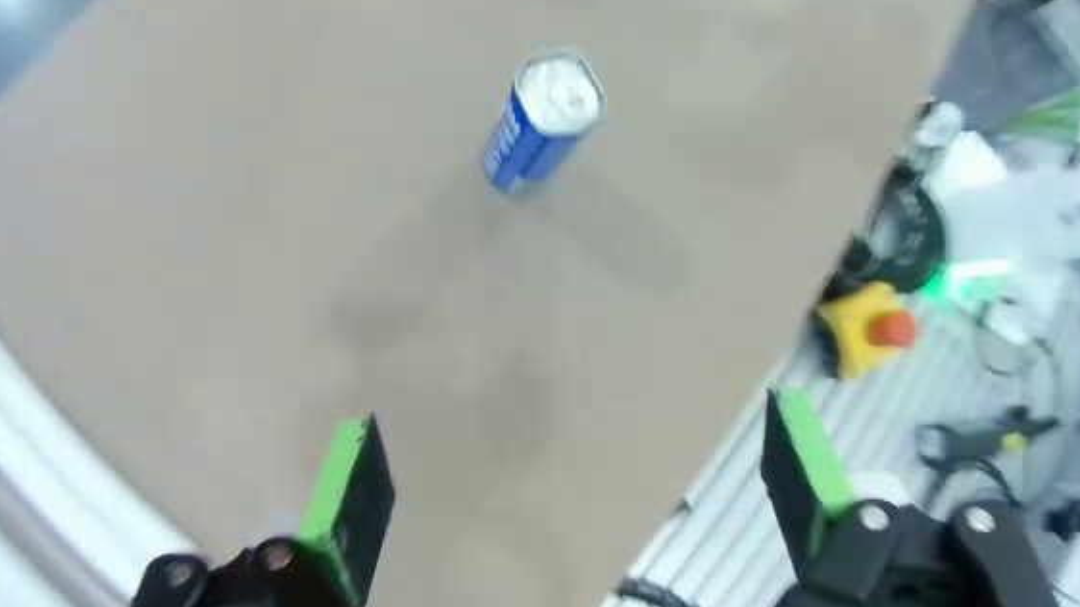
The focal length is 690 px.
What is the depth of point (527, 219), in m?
0.493
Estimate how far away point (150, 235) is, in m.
0.423
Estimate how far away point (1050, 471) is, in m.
0.737
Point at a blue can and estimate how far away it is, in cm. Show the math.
Position in the image: (556, 102)
Opposite edges: (509, 96), (570, 149)
Apparent size = √((570 - 509)² + (149 - 96)²) = 81 px
Actual size ≈ 4.6 cm
Depth = focal length × actual size / apparent size = 690 × 4.6 / 81 = 39.2 cm
